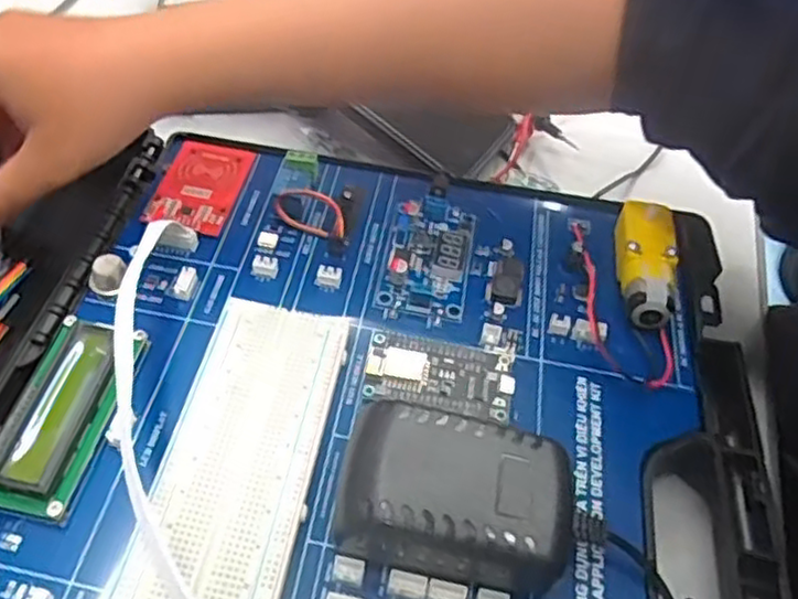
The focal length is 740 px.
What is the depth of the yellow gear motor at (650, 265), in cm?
34.3
